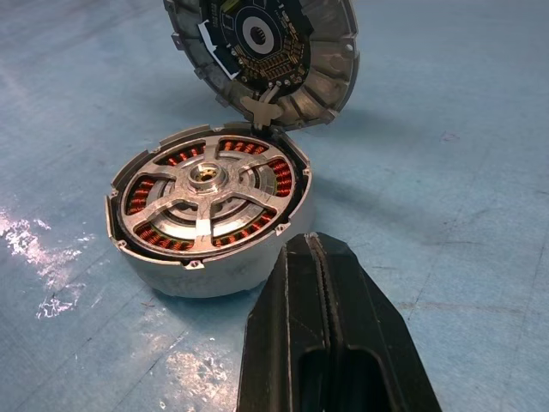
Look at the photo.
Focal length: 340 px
How far away from the viewer does the spoked rotor at pixel column 205, row 194 sit?
Answer:
15.6 centimetres
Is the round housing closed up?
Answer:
No, it is open and its insides are showing.
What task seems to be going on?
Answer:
Taking apart or assembling a motor
Depth estimate for pixel column 32, row 354, please.
Answer:
14.8 centimetres
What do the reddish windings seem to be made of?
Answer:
Copper wire
